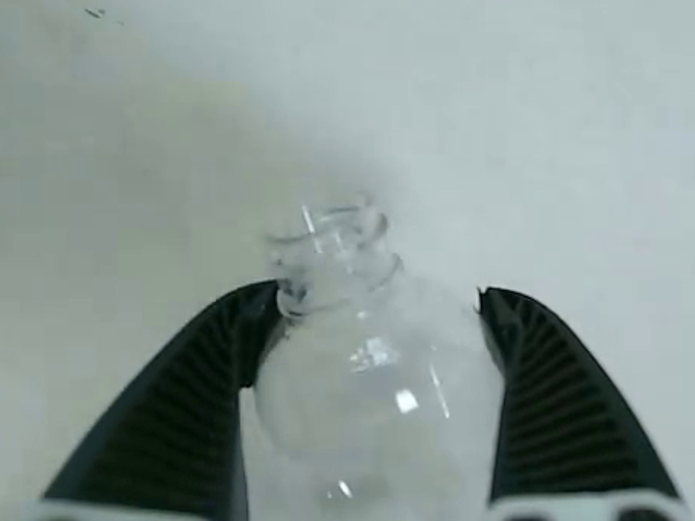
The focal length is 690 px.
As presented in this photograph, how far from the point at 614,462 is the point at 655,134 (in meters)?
0.10

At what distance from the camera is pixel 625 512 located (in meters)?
0.08

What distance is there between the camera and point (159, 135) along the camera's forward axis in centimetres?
15.7

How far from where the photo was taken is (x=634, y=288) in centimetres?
16.8

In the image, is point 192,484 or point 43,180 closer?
point 192,484

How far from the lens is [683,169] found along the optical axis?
158 millimetres

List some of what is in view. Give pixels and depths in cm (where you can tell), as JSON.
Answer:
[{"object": "clear uncapped bottle", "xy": [365, 389]}, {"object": "white table", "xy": [663, 45], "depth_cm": 14.8}]

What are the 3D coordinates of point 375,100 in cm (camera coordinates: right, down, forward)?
(0.6, -3.6, 15.3)

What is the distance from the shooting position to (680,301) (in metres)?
0.17

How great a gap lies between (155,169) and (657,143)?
0.12m

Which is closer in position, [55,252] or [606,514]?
[606,514]

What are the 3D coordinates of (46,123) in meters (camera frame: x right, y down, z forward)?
(-0.066, -0.030, 0.156)

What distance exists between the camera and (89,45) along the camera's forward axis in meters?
0.15

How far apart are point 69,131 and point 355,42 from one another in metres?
0.07

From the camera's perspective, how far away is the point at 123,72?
0.499ft

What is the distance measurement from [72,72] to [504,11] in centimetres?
9.4

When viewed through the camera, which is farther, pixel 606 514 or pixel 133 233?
pixel 133 233

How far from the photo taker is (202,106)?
0.15 metres
